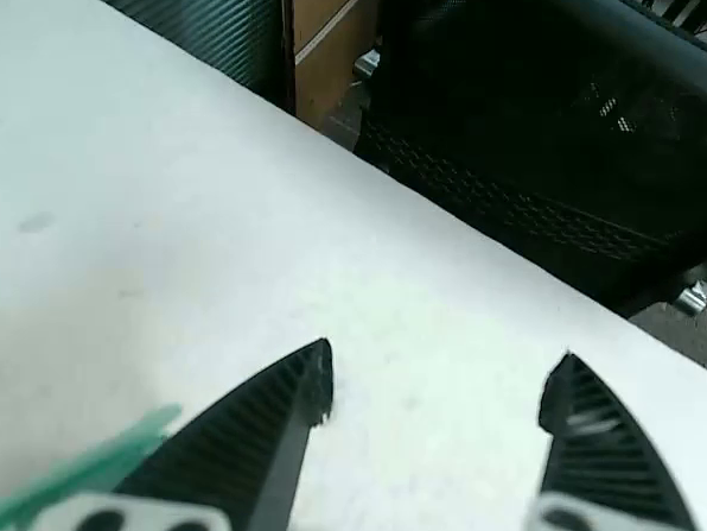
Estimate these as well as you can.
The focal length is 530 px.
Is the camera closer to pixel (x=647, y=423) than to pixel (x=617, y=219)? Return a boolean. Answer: True
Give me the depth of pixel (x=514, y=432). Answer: 37.1 cm
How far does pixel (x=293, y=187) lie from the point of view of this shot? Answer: 43.1 cm
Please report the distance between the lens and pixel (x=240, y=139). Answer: 44.3 cm
